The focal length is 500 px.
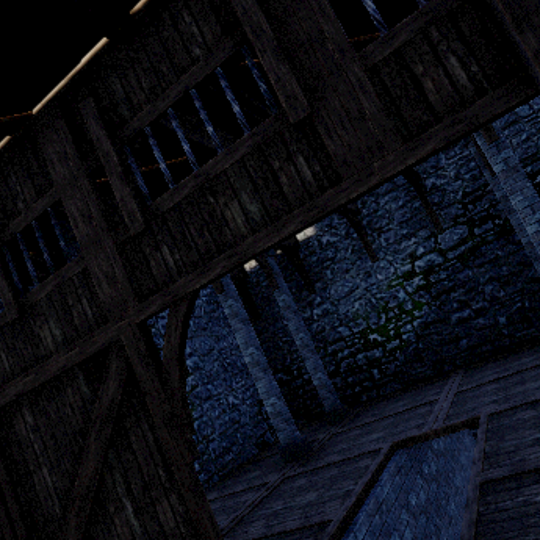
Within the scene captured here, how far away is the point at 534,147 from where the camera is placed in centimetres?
1467

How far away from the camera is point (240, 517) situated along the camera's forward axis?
7.86 metres

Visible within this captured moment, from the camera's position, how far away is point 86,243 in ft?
18.4

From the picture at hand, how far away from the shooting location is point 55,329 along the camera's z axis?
5.85 metres

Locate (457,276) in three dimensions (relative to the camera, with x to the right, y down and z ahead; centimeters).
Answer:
(534, 26, 1524)

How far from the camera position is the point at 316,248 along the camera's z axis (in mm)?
17005

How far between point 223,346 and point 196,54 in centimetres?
1163

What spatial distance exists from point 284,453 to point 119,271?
7.16 metres

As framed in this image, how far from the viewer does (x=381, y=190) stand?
1624 centimetres

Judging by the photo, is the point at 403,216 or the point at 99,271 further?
the point at 403,216

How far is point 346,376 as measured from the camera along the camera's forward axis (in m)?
16.5

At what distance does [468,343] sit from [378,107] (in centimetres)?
1207

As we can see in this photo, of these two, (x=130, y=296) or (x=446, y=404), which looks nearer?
(x=130, y=296)

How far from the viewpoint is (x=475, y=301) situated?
1500cm

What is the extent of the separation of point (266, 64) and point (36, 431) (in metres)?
5.09

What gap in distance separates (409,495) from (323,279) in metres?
9.41

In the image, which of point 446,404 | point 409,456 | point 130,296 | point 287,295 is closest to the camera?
point 130,296

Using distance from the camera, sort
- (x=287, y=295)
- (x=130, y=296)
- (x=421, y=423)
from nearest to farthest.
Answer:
1. (x=130, y=296)
2. (x=421, y=423)
3. (x=287, y=295)

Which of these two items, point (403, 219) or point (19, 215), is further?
point (403, 219)

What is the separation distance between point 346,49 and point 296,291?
13.1 m

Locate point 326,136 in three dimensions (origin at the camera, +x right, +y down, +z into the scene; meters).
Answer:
(0.46, -1.13, 4.50)

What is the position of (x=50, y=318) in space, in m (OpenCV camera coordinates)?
(-2.71, 0.61, 5.87)

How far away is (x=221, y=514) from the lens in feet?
28.4
